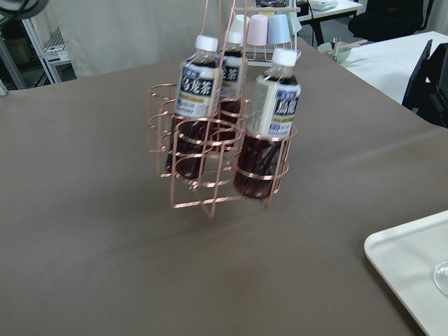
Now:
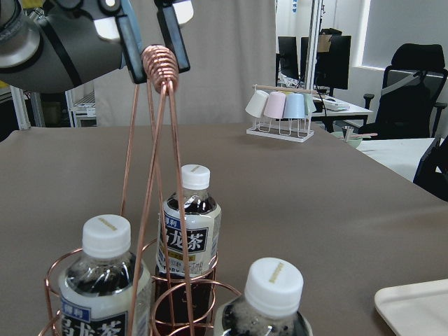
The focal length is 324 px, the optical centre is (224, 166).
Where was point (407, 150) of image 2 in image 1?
[399, 54]
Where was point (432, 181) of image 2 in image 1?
[421, 102]
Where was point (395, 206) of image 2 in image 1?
[384, 137]
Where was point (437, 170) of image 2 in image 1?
[427, 80]
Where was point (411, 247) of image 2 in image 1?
[398, 183]
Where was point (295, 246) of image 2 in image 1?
[291, 198]
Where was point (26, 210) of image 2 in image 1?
[35, 196]
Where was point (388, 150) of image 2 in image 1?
[379, 56]
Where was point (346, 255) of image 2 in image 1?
[339, 200]
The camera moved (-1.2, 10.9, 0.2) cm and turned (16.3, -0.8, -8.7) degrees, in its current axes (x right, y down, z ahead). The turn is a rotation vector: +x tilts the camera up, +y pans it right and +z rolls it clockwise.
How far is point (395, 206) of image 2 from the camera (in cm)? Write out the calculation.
In image 1: (384, 137)
Lens distortion: small
With the camera's turn undone = (384, 137) rotated by (-16.3, 0.8, 8.7) degrees = (389, 256)
Shift in y = 256 - 206 = 50 px
Pixels from centre = 256 - 166 = 90 px
Depth = (focal length * move down - pixels from centre * move ahead) / shift = (324 * 10.9 - 90 * 0.2) / 50 = (3531.6 - 18) / 50 = 3513.6 / 50 = 70.3 cm
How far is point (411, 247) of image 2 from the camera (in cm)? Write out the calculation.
In image 1: (398, 183)
Lens distortion: small
With the camera's turn undone = (398, 183) rotated by (-16.3, 0.8, 8.7) degrees = (404, 309)
Shift in y = 309 - 247 = 62 px
Pixels from centre = 309 - 166 = 143 px
Depth = (focal length * move down - pixels from centre * move ahead) / shift = (324 * 10.9 - 143 * 0.2) / 62 = (3531.6 - 28.6) / 62 = 3503 / 62 = 56.5 cm
